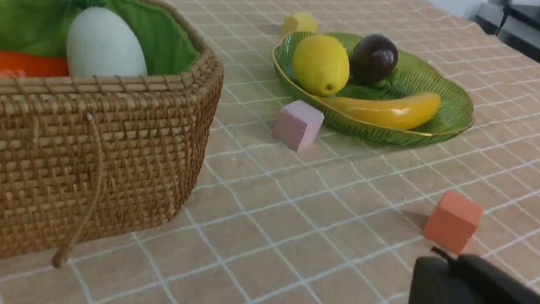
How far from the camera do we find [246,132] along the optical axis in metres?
0.56

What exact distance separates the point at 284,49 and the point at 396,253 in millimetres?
319

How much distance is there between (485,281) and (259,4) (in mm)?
861

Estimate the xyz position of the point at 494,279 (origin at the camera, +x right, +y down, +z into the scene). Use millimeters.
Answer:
(43, 24, 102)

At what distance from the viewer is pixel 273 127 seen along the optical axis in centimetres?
57.8

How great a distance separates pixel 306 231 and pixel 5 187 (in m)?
0.24

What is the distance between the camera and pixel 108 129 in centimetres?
31.1

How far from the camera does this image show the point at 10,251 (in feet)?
1.10

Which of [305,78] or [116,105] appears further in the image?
[305,78]

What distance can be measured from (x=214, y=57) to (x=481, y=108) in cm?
53.0

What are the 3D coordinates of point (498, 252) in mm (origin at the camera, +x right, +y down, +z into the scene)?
(213, 94, 500)

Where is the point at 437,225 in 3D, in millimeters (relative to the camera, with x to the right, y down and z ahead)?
(148, 65, 470)

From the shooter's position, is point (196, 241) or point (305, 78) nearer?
point (196, 241)

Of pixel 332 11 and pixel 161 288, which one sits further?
pixel 332 11

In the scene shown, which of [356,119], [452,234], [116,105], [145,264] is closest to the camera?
[116,105]

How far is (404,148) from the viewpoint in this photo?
61.7cm

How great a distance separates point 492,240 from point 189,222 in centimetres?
29.6

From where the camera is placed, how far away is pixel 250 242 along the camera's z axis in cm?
41.7

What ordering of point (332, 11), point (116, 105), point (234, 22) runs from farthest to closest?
point (332, 11), point (234, 22), point (116, 105)

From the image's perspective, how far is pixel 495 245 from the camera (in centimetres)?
50.8

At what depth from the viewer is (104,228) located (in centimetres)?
36.4

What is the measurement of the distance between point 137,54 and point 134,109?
79 mm

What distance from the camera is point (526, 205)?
0.59 m
